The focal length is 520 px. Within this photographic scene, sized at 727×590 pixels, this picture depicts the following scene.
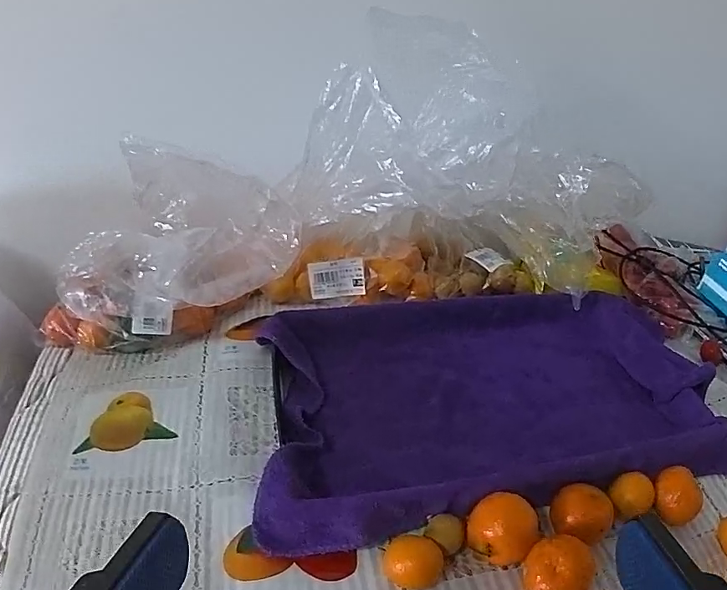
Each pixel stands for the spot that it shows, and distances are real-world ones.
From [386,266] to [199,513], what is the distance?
0.297 meters

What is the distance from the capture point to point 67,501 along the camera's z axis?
30.3cm

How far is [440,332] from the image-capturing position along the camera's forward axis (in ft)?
1.531

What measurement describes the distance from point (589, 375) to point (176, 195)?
1.254 feet

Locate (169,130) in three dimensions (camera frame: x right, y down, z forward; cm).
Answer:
(-21.3, -18.6, 51.9)

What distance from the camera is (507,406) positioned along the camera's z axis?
390 mm

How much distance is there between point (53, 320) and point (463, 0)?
21.12 inches

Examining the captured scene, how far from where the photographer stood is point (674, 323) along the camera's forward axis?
18.87 inches

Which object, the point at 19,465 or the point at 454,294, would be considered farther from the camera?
the point at 454,294

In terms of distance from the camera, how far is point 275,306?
52.2cm

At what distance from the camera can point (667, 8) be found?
50.1 centimetres

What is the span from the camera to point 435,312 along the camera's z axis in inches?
18.27

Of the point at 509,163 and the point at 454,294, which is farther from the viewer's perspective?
the point at 454,294

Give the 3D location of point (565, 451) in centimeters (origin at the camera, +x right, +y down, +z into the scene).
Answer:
(15.0, 11.4, 34.8)

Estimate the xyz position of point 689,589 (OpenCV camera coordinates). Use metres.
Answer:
(0.058, 0.050, 0.066)

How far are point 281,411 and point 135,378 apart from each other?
15.9 centimetres

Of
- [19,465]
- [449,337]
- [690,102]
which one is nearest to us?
[19,465]

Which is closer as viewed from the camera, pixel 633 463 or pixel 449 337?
pixel 633 463

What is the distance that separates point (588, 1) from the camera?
0.498 meters

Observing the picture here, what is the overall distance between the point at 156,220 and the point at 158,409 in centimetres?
15.3

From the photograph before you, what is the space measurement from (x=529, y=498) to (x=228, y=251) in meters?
0.284

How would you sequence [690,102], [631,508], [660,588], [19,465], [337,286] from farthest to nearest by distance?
[690,102], [337,286], [19,465], [631,508], [660,588]

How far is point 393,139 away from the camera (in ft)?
1.126
